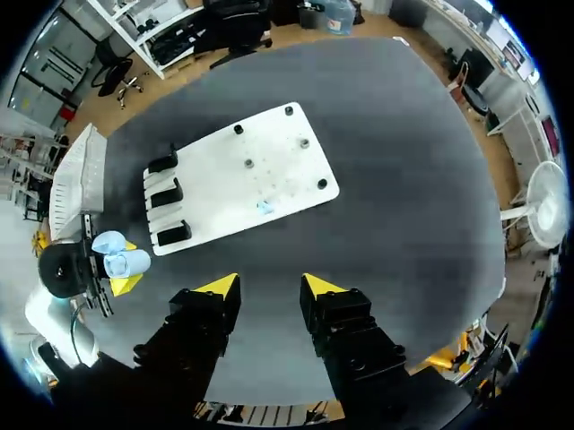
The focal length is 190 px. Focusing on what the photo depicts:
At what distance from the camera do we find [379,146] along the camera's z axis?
0.241 m

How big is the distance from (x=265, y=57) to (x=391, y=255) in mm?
419

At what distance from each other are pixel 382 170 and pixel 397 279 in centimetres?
15.5

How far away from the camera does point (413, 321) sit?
196 millimetres

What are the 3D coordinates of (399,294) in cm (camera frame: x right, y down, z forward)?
(17.4, 12.2, 20.8)

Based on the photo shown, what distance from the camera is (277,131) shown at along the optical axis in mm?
258

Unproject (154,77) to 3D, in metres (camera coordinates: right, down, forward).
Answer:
(-1.356, -1.465, 1.401)

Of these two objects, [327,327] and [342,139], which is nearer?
[327,327]

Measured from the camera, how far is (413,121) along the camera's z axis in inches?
9.38

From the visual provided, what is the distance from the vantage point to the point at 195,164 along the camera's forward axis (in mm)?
269

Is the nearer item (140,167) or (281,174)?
(281,174)

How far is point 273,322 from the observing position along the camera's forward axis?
0.746ft

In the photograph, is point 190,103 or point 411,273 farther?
point 190,103

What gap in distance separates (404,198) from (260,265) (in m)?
0.223

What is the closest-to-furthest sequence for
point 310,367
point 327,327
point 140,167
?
point 327,327
point 310,367
point 140,167

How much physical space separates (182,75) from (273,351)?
2.051 m

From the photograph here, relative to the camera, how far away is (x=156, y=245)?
263 mm

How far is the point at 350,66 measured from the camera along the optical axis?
26.8cm

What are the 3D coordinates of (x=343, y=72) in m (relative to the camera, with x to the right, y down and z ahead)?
(0.122, -0.252, 0.267)

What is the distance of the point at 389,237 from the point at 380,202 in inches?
1.99

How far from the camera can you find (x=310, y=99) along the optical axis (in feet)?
0.870

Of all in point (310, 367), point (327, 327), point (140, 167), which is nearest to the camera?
point (327, 327)

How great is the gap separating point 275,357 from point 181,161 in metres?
0.340
